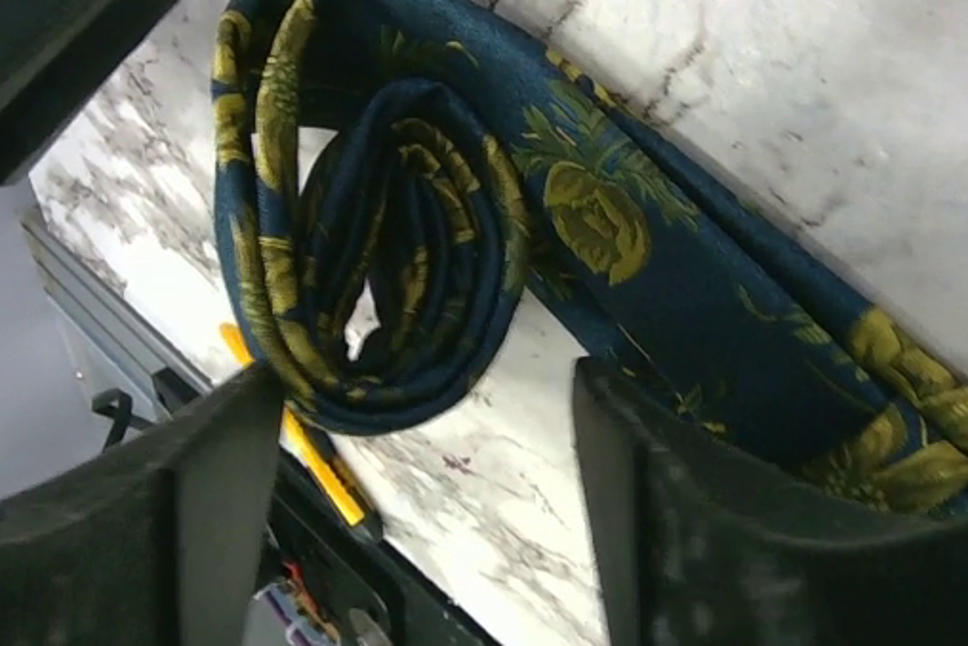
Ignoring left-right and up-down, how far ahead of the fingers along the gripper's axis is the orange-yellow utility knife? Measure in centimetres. 5.1 cm
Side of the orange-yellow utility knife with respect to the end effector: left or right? left
